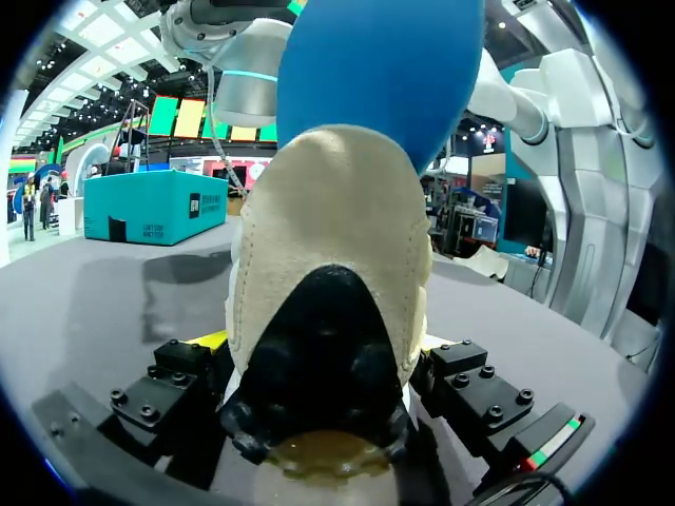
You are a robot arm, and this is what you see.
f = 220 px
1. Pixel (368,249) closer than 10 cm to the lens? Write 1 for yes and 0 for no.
1
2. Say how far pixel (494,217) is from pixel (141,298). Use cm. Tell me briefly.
roughly 522.4 cm
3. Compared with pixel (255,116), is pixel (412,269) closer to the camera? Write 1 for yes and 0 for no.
1
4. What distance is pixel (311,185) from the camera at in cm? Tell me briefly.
Maybe 6.4 cm.
